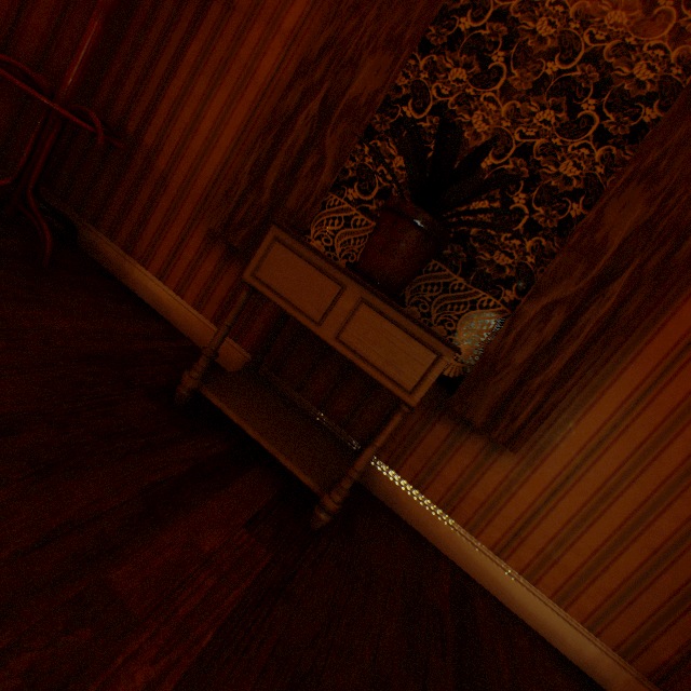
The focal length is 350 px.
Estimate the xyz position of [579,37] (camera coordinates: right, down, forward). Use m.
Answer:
(1.07, -1.42, 1.59)

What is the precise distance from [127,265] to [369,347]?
1857 mm

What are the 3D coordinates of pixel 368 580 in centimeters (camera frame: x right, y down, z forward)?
(8, 86, 126)

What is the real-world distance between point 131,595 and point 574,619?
188 centimetres

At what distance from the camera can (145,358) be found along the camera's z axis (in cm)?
162

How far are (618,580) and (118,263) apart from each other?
10.4 ft

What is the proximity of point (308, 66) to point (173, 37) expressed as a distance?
3.30 ft

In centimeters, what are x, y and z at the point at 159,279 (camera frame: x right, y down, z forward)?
(-116, -41, 215)

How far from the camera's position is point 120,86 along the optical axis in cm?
218

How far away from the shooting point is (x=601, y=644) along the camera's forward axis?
1.57 meters

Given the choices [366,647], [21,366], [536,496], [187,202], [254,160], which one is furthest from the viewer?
[187,202]

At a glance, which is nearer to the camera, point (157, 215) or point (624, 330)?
point (624, 330)

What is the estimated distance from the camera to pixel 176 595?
0.83m

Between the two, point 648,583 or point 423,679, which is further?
point 648,583

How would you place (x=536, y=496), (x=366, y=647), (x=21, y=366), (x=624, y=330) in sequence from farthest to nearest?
(x=536, y=496)
(x=624, y=330)
(x=21, y=366)
(x=366, y=647)

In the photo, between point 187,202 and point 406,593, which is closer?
point 406,593

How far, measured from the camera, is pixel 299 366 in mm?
1918

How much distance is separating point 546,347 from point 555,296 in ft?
0.72

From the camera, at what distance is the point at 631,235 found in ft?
4.58

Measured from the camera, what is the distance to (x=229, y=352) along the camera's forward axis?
2.02m

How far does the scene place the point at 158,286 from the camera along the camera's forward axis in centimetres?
214

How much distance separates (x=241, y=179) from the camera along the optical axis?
1863mm

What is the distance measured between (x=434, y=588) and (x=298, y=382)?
44.7 inches
